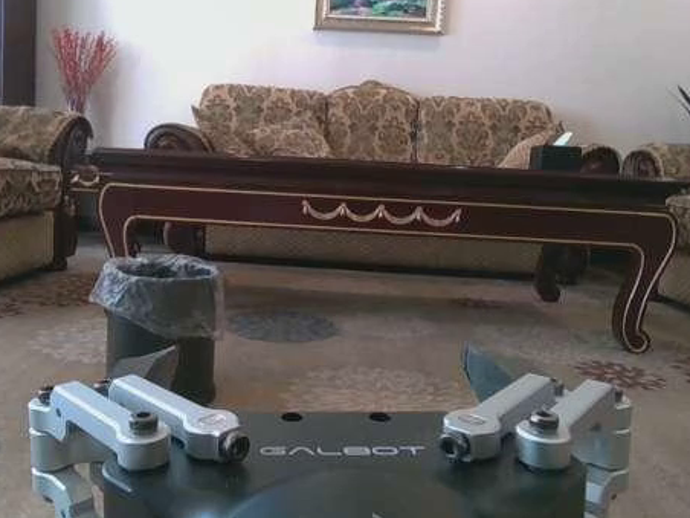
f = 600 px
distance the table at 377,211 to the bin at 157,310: 0.82 m
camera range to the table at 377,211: 1.73 m
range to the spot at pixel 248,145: 3.01 m
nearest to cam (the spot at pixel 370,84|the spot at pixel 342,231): The spot at pixel 342,231
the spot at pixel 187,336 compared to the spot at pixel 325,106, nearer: The spot at pixel 187,336
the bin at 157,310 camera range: 1.08 m
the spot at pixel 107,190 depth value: 1.56 m
